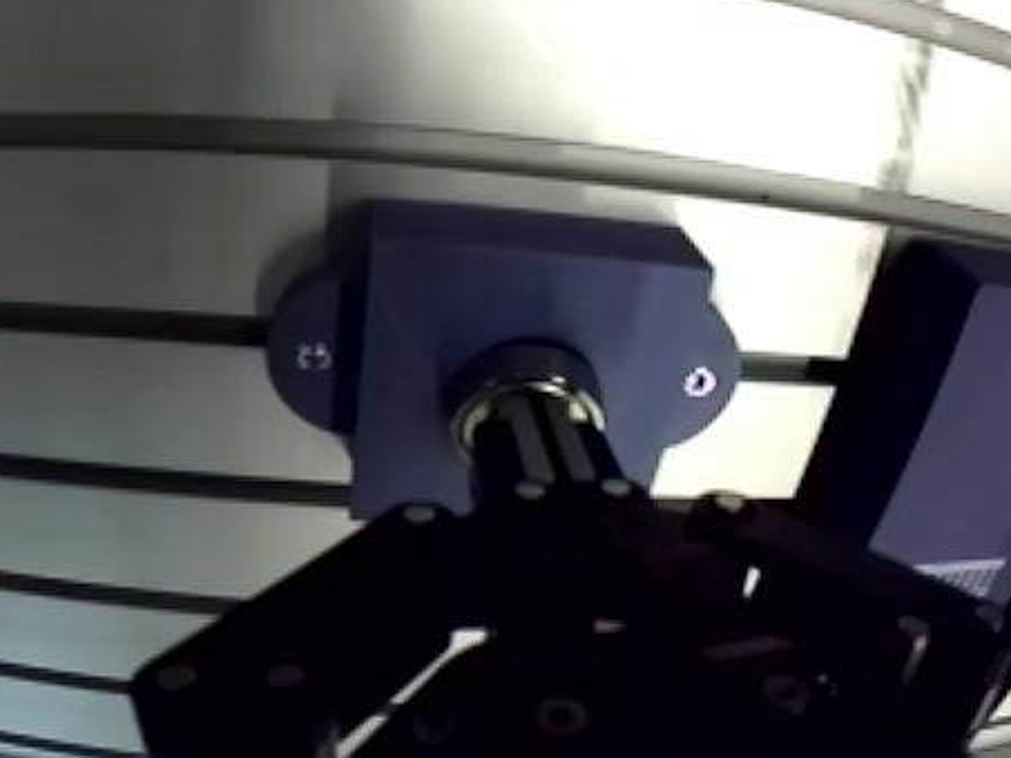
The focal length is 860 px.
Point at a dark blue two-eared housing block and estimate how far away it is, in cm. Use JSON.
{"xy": [422, 322], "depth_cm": 18.3}
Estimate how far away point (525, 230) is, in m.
0.184
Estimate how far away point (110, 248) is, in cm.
19.8
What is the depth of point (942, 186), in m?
0.188
